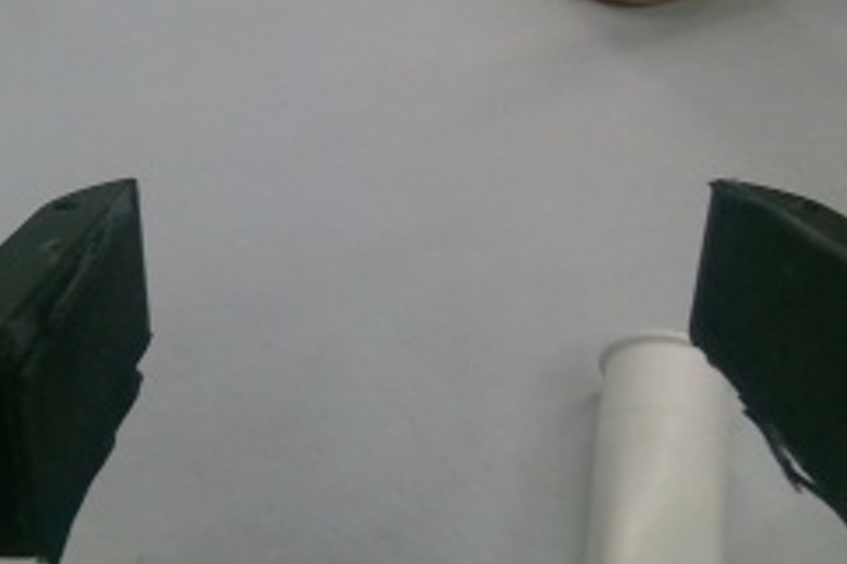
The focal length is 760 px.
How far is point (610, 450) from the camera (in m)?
0.144
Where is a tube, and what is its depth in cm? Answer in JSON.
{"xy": [656, 492], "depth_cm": 13.3}
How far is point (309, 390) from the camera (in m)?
0.170
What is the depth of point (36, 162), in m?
0.216
